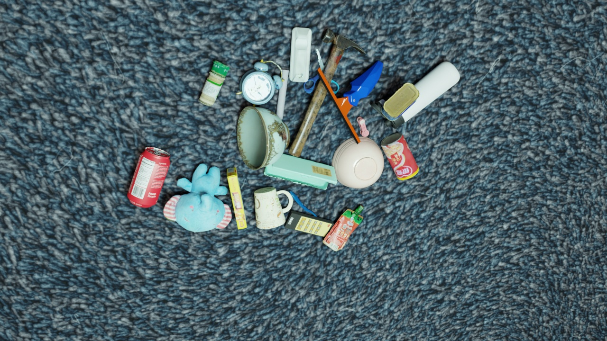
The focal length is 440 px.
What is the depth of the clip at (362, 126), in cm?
119.3
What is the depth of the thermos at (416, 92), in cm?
117.8
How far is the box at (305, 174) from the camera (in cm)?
116.8
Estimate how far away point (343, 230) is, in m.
1.253
